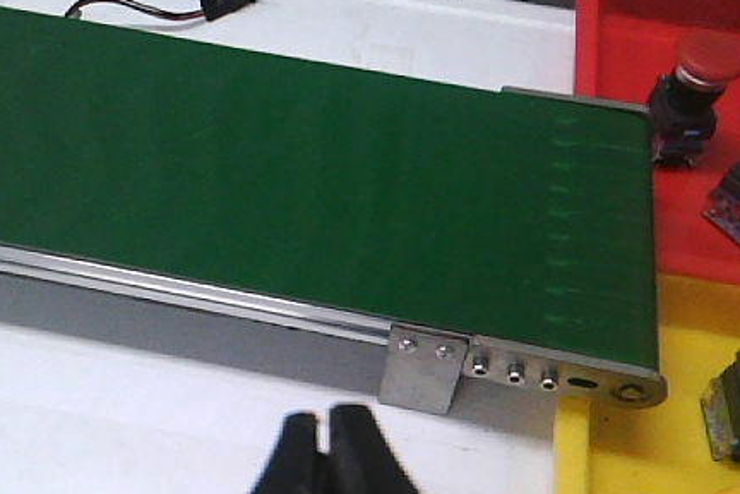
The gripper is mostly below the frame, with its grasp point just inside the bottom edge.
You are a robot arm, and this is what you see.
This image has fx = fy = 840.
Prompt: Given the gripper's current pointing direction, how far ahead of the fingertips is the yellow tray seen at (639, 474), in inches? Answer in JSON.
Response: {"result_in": 9.1}

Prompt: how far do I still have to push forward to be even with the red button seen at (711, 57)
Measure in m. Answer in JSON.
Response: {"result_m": 0.354}

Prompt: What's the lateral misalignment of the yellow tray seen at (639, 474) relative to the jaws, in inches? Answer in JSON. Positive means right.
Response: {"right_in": 5.6}

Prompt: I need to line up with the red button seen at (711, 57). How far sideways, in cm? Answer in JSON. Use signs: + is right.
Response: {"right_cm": 19.9}

